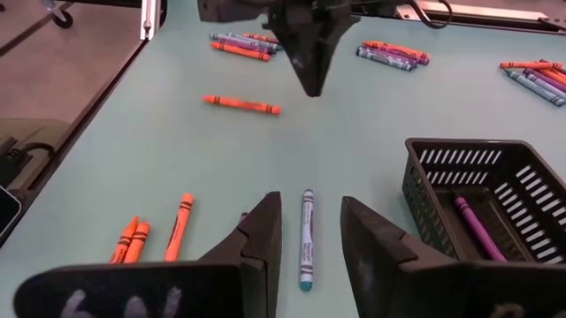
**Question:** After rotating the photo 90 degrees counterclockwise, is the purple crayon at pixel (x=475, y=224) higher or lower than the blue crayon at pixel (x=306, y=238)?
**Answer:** Higher

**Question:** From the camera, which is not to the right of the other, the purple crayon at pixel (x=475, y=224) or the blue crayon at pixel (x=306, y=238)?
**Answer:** The blue crayon

